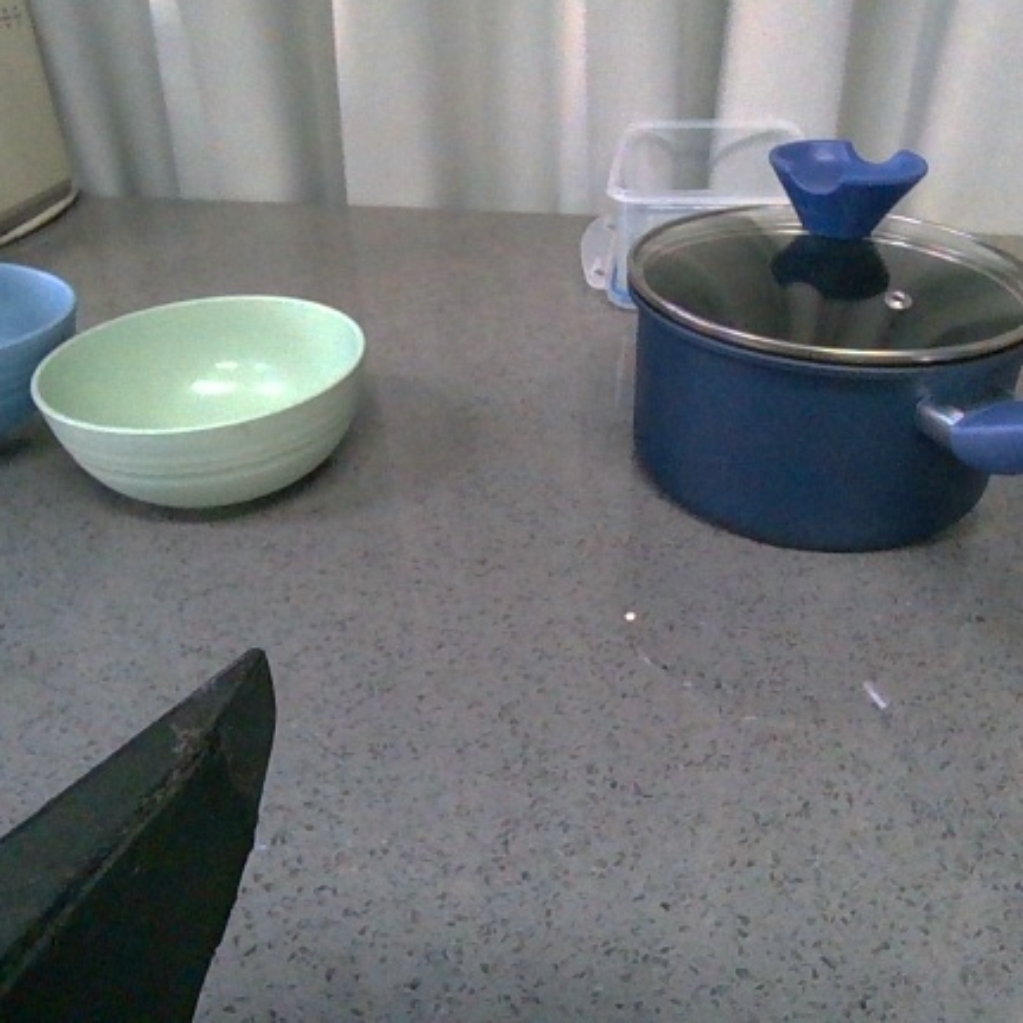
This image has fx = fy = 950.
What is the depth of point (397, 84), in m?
0.739
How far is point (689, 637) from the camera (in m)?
0.340
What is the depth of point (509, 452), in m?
0.449
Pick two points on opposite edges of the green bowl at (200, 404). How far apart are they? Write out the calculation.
Real size ≈ 12.6 cm
Opposite edges: (36, 402), (357, 402)
Apparent size = 357 − 36 = 321 px
